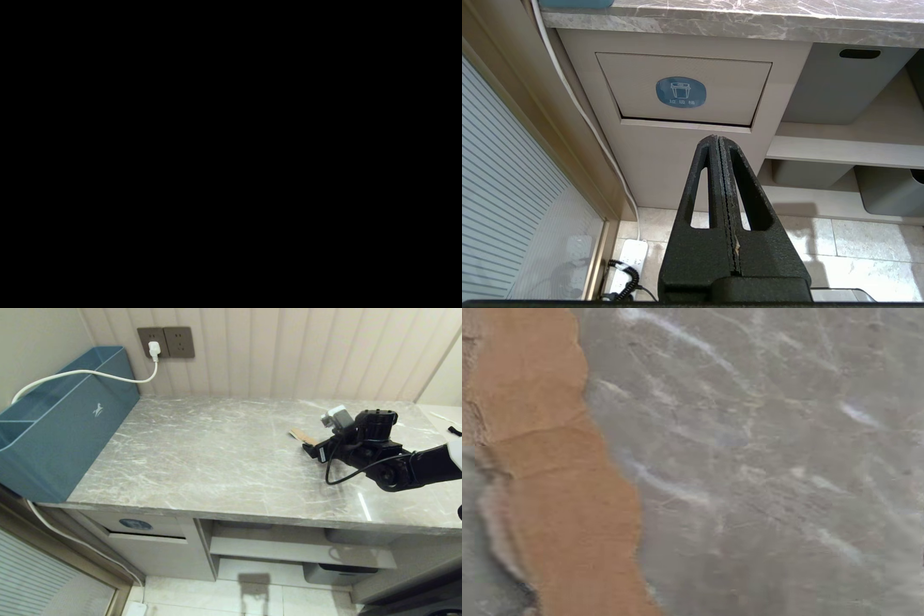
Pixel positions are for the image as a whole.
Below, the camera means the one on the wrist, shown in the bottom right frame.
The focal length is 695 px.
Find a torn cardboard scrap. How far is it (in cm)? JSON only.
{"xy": [557, 535], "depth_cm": 13.1}
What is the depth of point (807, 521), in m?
0.15
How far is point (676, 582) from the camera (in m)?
0.14
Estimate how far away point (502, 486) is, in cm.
13.4
